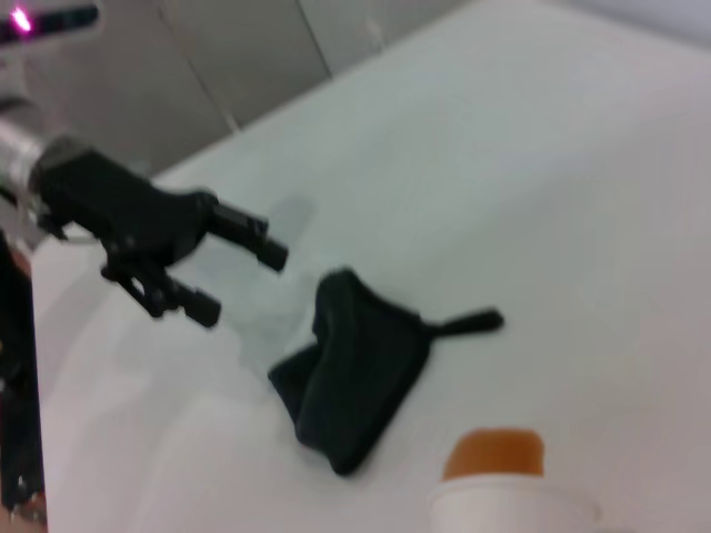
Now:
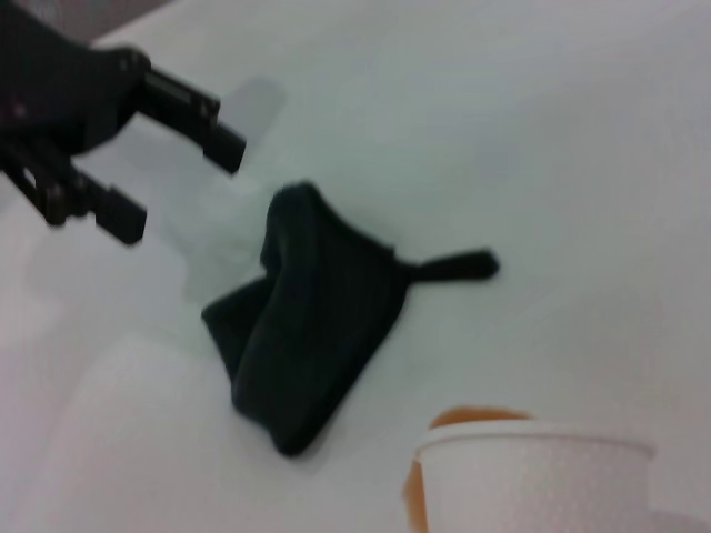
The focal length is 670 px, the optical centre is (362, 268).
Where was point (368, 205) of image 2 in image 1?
[396, 281]
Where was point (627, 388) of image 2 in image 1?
[608, 405]
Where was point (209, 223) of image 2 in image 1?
[269, 305]
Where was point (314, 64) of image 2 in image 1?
[347, 175]
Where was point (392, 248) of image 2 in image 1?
[418, 313]
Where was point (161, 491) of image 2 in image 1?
[244, 513]
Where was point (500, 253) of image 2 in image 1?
[504, 310]
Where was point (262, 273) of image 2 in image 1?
[314, 340]
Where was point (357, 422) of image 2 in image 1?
[396, 448]
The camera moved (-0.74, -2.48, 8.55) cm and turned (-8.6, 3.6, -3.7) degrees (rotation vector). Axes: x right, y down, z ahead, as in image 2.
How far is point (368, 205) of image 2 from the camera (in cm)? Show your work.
Match in image 1: (396, 281)
Lens distortion: small
With the camera's turn undone = (396, 281) rotated by (8.6, -3.6, 3.7) degrees = (356, 181)
Shift in y = 181 − 205 = -24 px
Pixels from centre = 181 − 268 = -87 px
Depth = (focal length × move down − pixels from centre × move ahead) / shift = (670 × (-2.48) − (-87) × 8.55) / (-24) = (-1661.6 − (-743.85)) / (-24) = -917.75 / (-24) = 38.2 cm
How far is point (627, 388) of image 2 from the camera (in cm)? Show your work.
Match in image 1: (608, 405)
Lens distortion: small
With the camera's turn undone = (608, 405) rotated by (8.6, -3.6, 3.7) degrees = (551, 314)
Shift in x = 551 − 627 = -76 px
Pixels from centre = 551 − 362 = 189 px
Depth = (focal length × move right − pixels from centre × move ahead) / shift = (670 × (-0.74) − 189 × 8.55) / (-76) = (-495.8 − 1615.95) / (-76) = -2111.75 / (-76) = 27.8 cm
